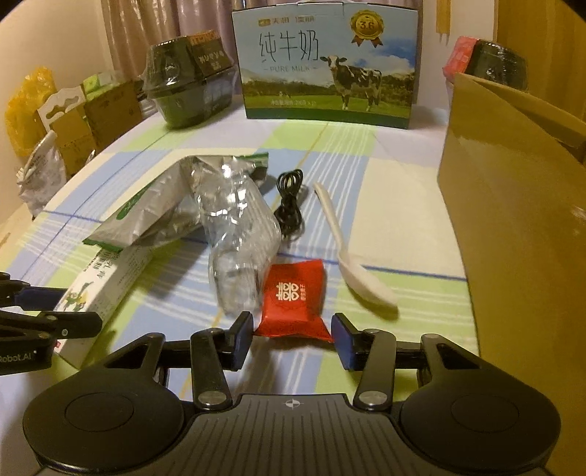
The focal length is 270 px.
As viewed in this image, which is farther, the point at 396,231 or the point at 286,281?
the point at 396,231

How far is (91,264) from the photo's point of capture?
0.602ft

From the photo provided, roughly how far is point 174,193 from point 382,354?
199 mm

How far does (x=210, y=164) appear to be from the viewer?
22.2cm

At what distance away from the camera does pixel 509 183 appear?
11.8 cm

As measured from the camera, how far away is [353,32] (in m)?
0.28

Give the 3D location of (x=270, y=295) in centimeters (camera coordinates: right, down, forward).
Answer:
(-1.3, 2.5, 16.3)

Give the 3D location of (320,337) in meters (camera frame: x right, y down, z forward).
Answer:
(0.016, 0.048, 0.154)

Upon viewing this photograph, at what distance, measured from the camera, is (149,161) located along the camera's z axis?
35.8 centimetres

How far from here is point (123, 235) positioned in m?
0.17

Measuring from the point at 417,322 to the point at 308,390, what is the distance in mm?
83

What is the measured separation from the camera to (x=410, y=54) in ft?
0.91

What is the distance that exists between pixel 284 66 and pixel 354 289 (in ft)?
1.15

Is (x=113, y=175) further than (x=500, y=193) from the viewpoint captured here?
Yes

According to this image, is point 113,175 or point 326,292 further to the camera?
point 113,175

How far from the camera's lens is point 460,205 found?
20.1 centimetres

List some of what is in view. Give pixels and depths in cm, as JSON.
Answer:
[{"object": "red sachet", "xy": [293, 301], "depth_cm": 16.0}, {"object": "white spoon", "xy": [364, 282], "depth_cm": 17.3}, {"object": "cardboard box", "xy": [513, 204], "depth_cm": 11.4}]

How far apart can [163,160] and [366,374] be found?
391mm
